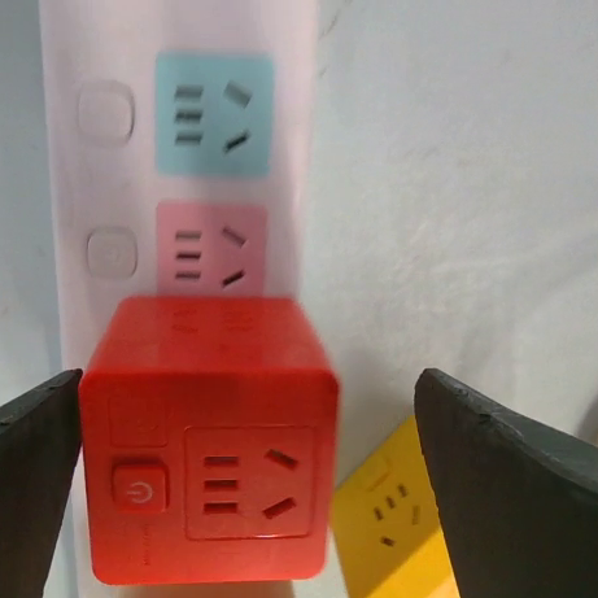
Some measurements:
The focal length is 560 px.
The photo shows the yellow cube seen at <389, 532>, relative to the white power strip seen at <78, 195>, on the right.
If the yellow cube seen at <389, 532> were picked up and set down at the red cube plug seen at <208, 441>, it would have traveled across the image to the left.
Sliding the yellow cube seen at <389, 532> over to the red cube plug seen at <208, 441> would move it in the image in this vertical direction: up.
In image terms, the vertical direction the white power strip seen at <78, 195> must move to reach the yellow cube seen at <389, 532> is down.
Relative to the red cube plug seen at <208, 441>, the yellow cube seen at <389, 532> in camera depth is farther.
